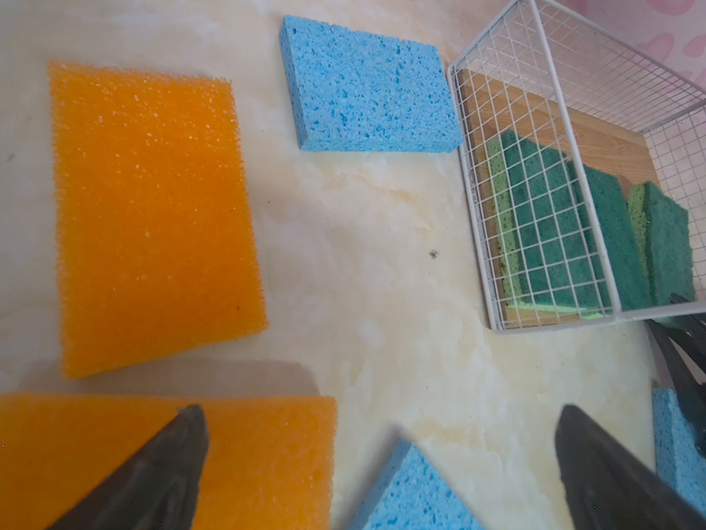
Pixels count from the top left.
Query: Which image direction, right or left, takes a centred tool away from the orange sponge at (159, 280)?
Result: right
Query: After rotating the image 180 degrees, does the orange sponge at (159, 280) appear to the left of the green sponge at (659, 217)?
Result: no
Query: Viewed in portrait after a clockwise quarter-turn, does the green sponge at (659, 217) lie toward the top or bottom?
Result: bottom
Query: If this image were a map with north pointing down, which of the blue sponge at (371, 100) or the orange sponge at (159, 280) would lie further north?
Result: the orange sponge
